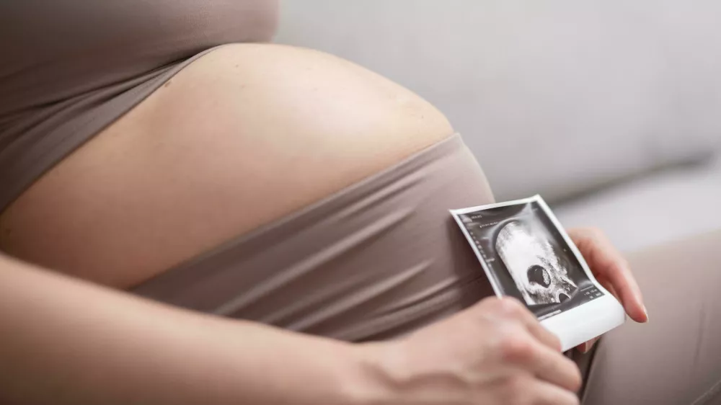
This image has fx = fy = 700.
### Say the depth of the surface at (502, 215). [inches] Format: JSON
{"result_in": 18.8}

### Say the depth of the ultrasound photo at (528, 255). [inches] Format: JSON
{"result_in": 18.3}

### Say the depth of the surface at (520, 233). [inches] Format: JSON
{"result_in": 18.7}

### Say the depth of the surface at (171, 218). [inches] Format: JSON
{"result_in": 16.3}

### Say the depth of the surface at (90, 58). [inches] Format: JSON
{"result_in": 17.7}

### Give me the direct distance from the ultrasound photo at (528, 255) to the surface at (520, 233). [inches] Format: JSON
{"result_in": 0.7}

